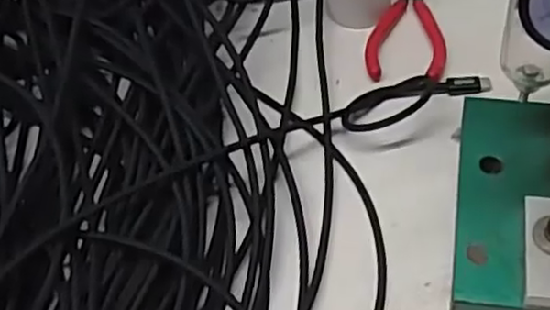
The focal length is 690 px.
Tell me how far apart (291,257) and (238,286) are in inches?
1.11

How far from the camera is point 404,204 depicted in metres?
0.34

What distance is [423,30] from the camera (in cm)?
41.3

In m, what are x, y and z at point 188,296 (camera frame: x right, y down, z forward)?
(-0.036, 0.061, 0.311)

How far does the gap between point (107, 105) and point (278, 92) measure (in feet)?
0.30

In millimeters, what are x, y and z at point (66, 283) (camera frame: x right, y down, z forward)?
(-86, 54, 311)

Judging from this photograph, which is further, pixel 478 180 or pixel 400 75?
pixel 400 75

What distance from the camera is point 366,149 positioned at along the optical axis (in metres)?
0.37

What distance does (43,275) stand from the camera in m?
0.31

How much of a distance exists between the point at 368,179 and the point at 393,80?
0.07 metres

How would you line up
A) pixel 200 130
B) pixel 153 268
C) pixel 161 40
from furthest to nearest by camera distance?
pixel 161 40 > pixel 200 130 > pixel 153 268

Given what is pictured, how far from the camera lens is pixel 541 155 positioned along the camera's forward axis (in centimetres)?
32.7

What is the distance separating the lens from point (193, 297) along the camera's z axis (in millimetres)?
311

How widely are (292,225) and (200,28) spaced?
4.61 inches

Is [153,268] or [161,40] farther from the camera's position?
[161,40]

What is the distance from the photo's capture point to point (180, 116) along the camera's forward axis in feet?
1.15

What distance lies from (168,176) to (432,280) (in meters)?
0.13

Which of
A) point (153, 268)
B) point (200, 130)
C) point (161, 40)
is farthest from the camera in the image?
point (161, 40)

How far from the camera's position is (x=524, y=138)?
1.094 ft

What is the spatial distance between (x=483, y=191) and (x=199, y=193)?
0.13 m

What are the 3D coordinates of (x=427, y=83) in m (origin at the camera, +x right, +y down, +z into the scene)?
(0.087, -0.041, 0.385)

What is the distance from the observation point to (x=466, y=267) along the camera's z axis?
0.978 feet

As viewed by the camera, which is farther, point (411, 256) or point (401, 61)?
point (401, 61)
